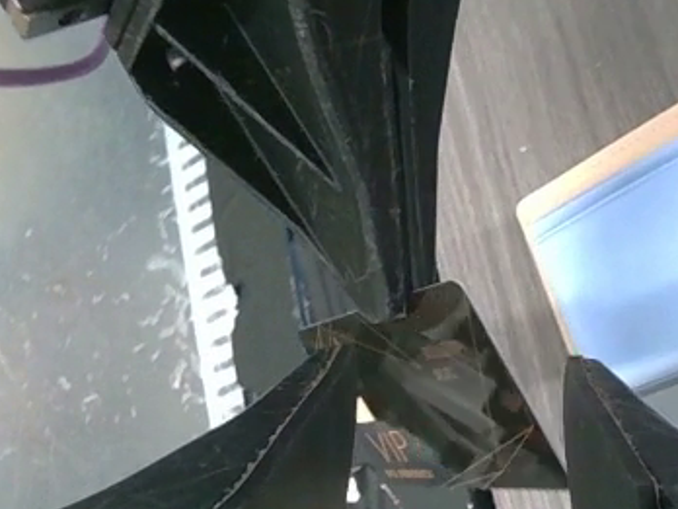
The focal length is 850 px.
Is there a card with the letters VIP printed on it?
Yes, there is.
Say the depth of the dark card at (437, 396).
176 mm
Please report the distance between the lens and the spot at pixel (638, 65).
271 mm
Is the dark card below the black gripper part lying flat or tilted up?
The dark card is tilted up.
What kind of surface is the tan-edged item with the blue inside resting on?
It is resting on a grey surface with a wood-grain look.
